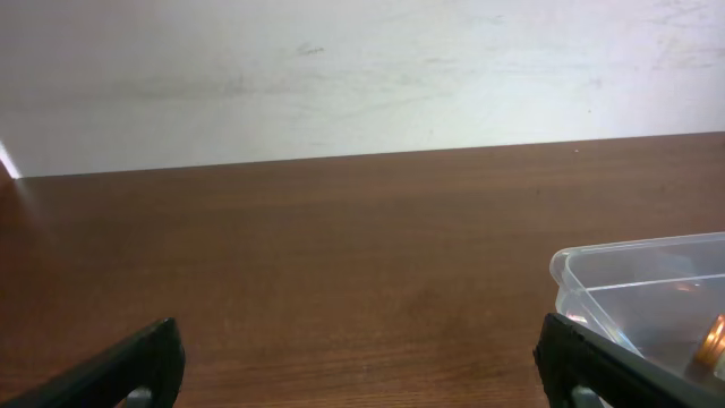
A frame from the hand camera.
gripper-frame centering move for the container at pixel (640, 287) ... 7.7in to the right, 3.7in down
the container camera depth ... 10.1in
